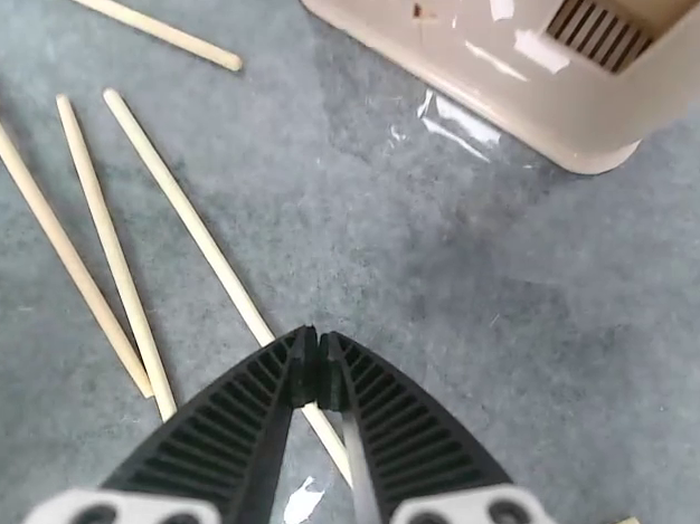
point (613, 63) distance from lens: 13cm
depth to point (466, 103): 19cm
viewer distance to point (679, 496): 18cm
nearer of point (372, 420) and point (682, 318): Point (372, 420)
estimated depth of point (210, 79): 20cm
